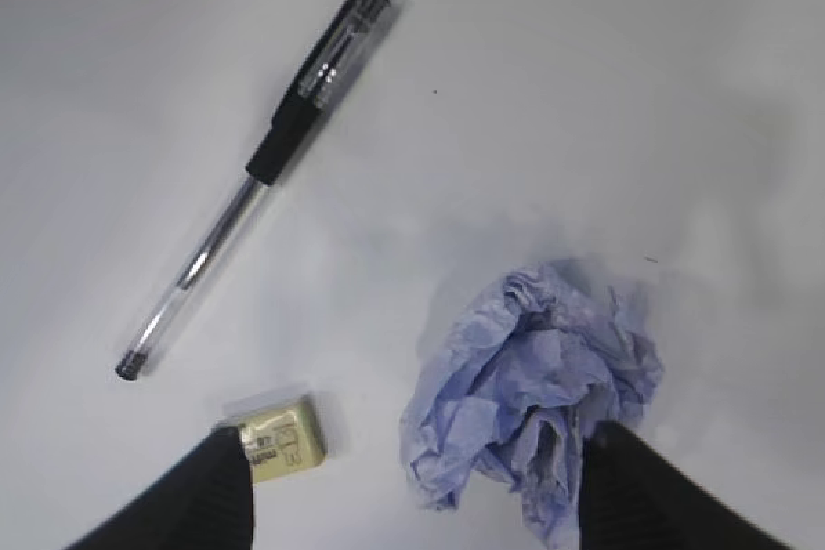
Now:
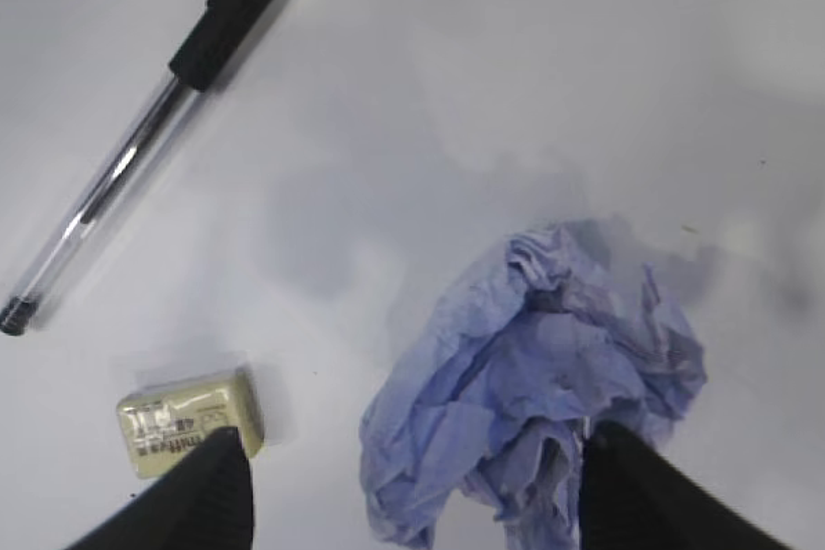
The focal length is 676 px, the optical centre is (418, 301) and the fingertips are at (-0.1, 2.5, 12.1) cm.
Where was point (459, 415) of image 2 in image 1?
[472, 405]
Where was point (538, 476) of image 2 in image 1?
[538, 451]
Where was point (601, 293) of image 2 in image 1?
[580, 311]
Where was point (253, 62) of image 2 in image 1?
[308, 160]
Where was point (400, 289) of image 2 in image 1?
[426, 327]
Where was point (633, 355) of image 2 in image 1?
[607, 356]
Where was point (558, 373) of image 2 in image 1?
[549, 373]
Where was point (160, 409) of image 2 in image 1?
[245, 430]
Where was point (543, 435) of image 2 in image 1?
[538, 419]
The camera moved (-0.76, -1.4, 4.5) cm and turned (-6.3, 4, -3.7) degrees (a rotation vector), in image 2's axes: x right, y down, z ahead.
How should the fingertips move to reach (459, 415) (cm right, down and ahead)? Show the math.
In image 1: (472, 405)
Lens distortion: small
Corrected for the turn = (472, 405) rotated by (6.3, -4, 3.7) degrees = (420, 331)
Shift in y = 331 − 415 = -84 px
Pixels from centre = 331 − 301 = 30 px
Depth = (focal length × move down − pixels from centre × move ahead) / shift = (676 × (-1.4) − 30 × 4.5) / (-84) = (-946.4 − 135) / (-84) = -1081.4 / (-84) = 12.9 cm
Right of the camera = (x − centre x) × depth / focal length = (459 − 418) × 12.9 / 676 = 0.8 cm
Down from the camera = (y − centre y) × depth / focal length = (415 − 301) × 12.9 / 676 = 2.2 cm
From the fingertips = (right, down, depth) − fingertips = (0.8, 2.2, 12.9) − (-0.1, 2.5, 12.1) = (0.9, -0.3, 0.8) cm
Would closing now pinch that exact spot? maybe
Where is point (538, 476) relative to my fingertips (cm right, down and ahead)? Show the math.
In image 1: (538, 451)
Lens distortion: small
Corrected for the turn = (538, 451) rotated by (6.3, -4, 3.7) degrees = (481, 379)
Shift in y = 379 − 476 = -97 px
Pixels from centre = 379 − 301 = 78 px
Depth = (focal length × move down − pixels from centre × move ahead) / shift = (676 × (-1.4) − 78 × 4.5) / (-97) = (-946.4 − 351) / (-97) = -1297.4 / (-97) = 13.4 cm
Right of the camera = (x − centre x) × depth / focal length = (538 − 418) × 13.4 / 676 = 2.4 cm
Down from the camera = (y − centre y) × depth / focal length = (476 − 301) × 13.4 / 676 = 3.5 cm
From the fingertips = (right, down, depth) − fingertips = (2.4, 3.5, 13.4) − (-0.1, 2.5, 12.1) = (2.5, 1.0, 1.3) cm
Would closing now pinch that exact spot? maybe
